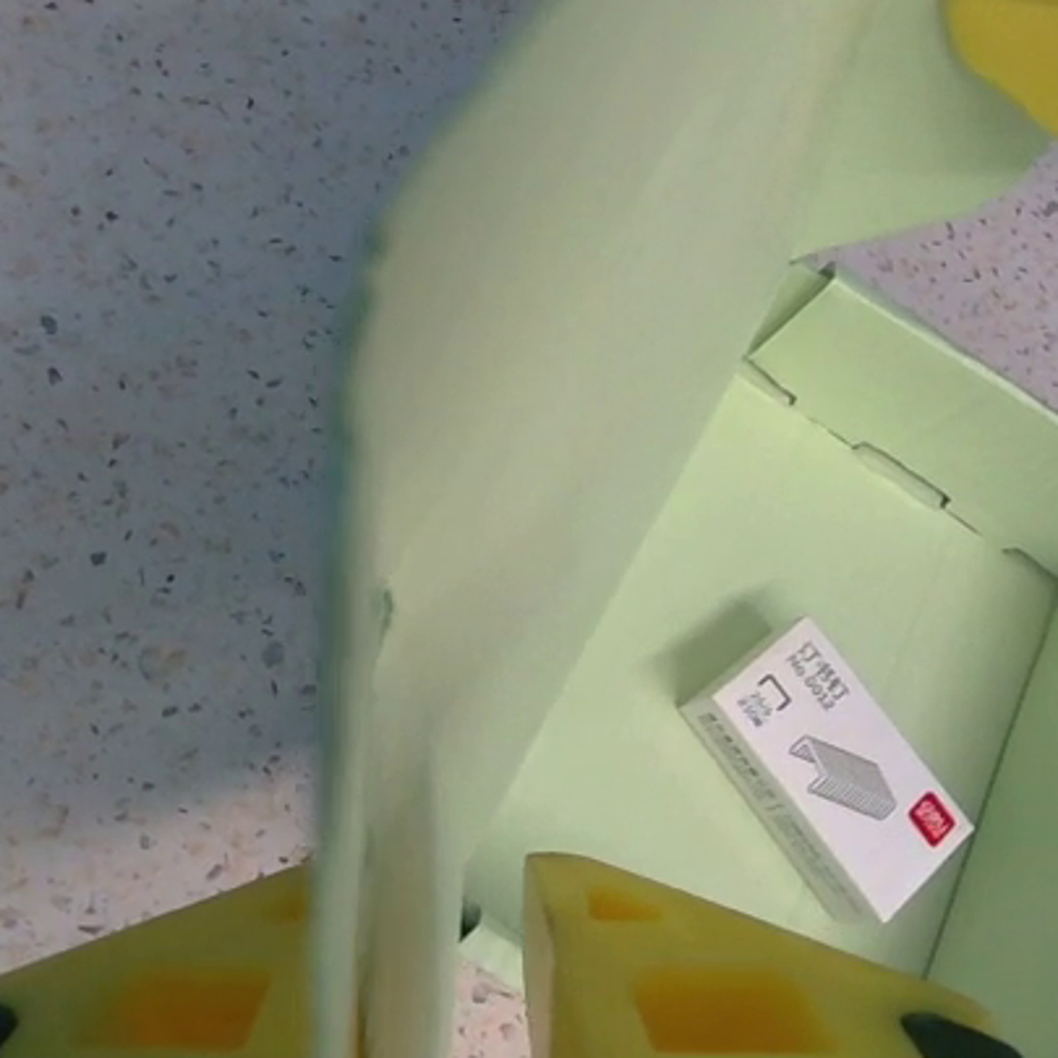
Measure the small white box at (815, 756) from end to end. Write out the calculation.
Physical size: about 5.5 cm
Opposite edges: (744, 663), (917, 889)
Size in the image = sqrt((917 - 744)^2 + (889 - 663)^2) = 285 px
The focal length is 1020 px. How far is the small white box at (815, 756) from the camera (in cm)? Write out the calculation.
Distance = focal length * physical size / size in the image = 1020 * 5.5 / 285 = 19.7 cm
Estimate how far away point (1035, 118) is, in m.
0.149
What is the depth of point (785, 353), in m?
0.232
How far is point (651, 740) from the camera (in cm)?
21.3
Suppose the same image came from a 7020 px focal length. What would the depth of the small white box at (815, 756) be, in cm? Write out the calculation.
Distance = focal length * physical size / size in the image = 7020 * 5.5 / 285 = 135.5 cm
